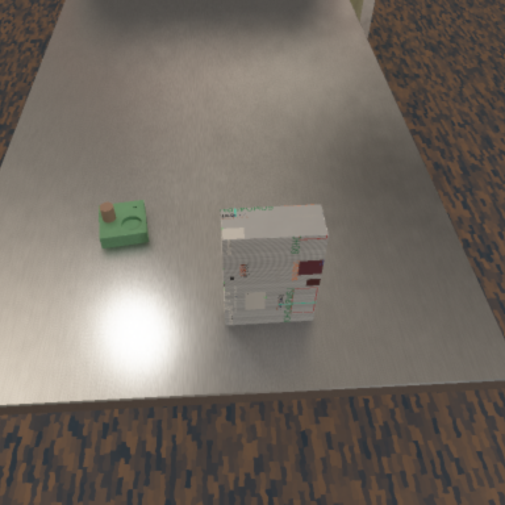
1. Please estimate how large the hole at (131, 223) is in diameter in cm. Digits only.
3.6
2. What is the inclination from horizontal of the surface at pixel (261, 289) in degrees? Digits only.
90
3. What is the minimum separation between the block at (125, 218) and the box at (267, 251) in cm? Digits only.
18.1
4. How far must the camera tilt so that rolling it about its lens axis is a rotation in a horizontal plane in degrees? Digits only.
42
